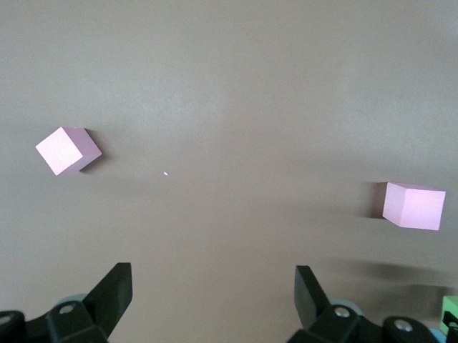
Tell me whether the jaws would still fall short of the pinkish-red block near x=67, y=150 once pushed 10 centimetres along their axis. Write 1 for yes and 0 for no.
1

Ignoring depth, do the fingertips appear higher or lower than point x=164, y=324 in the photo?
In the photo, the fingertips appear higher than point x=164, y=324.

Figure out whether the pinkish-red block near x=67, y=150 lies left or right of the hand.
For the pinkish-red block near x=67, y=150, it's left.

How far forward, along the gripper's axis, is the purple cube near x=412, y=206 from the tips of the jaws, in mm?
262 millimetres from the fingertips.

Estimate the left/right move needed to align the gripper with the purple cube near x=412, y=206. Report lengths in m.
Approximately 0.290 metres right.

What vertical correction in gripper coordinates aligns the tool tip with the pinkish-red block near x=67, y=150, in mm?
Shift 76 millimetres up.

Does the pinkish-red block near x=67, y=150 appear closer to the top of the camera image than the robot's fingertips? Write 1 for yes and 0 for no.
1.

